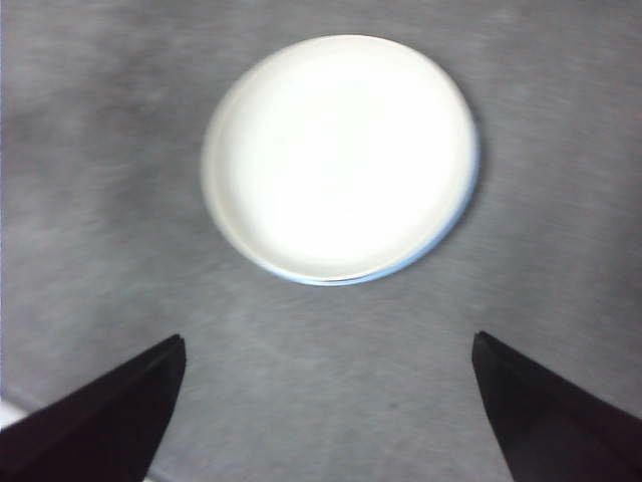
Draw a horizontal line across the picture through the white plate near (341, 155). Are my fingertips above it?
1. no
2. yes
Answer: 1.
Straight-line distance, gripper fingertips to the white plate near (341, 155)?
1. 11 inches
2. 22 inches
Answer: 1.
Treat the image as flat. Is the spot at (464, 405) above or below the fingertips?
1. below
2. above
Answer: 1.
